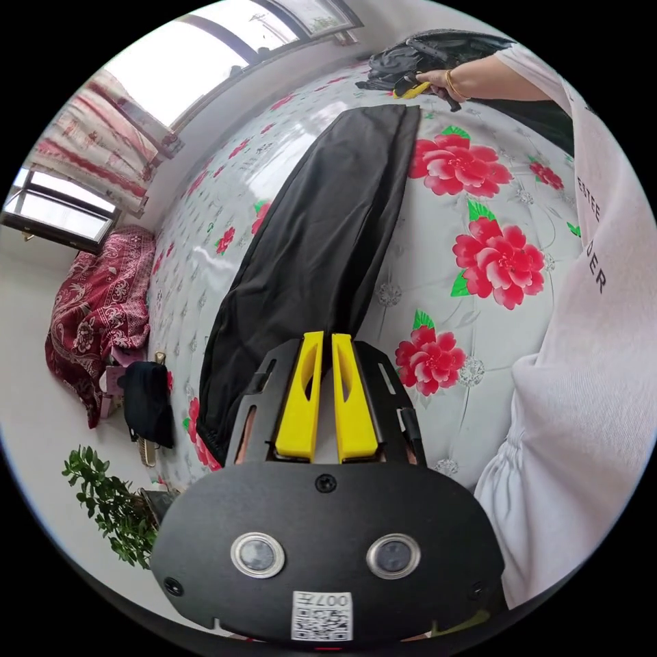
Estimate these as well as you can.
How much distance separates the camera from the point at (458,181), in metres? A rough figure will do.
I'd say 0.20 metres.
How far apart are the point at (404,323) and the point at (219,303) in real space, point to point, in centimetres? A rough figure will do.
About 37 centimetres, straight-line.
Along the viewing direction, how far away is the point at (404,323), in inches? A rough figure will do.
Looks like 9 inches.
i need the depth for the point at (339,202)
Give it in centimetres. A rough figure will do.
28 centimetres from the camera.
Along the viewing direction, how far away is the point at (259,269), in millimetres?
The depth is 328 millimetres.
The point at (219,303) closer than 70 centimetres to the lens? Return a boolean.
true
